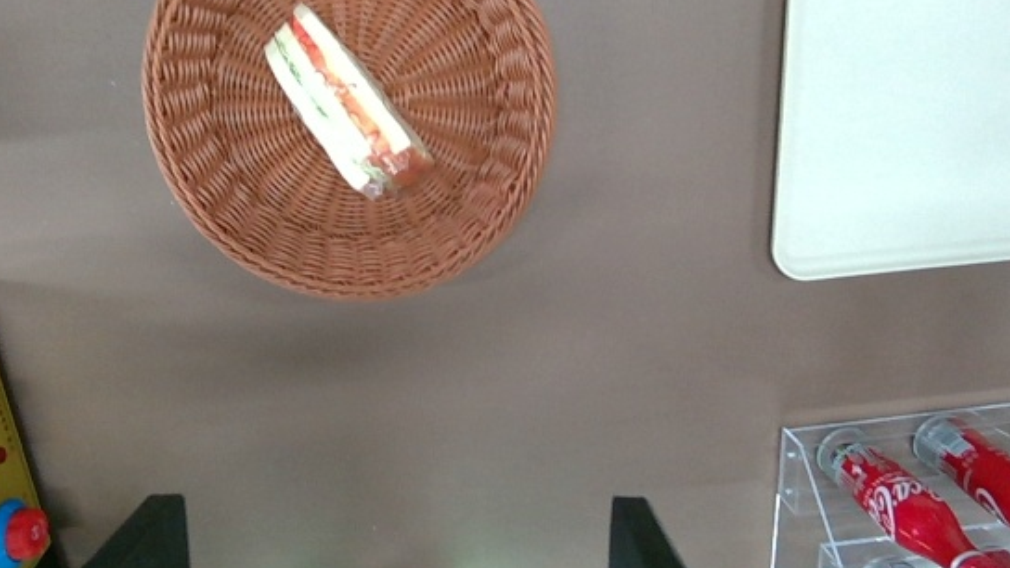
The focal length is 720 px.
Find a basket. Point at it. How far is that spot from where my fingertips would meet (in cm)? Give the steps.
Where the fingertips would meet: at (404, 507), depth: about 16.3 cm
Basket: at (231, 193), depth: about 56.6 cm
Ahead = object depth - fingertip depth = 56.6 - 16.3 = 40.3 cm
Right of the fingertips: about -16.6 cm
Down from the fingertips: about -11.8 cm
Total distance = sqrt(ahead^2 + right^2 + down^2) = sqrt(40.3^2 + (-16.6)^2 + (-11.8)^2) = 45.2 cm
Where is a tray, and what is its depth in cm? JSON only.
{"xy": [916, 99], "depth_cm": 59.9}
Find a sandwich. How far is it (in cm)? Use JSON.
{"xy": [348, 99], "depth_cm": 47.4}
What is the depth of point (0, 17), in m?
0.530
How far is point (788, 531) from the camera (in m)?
0.738
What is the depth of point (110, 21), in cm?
53.7
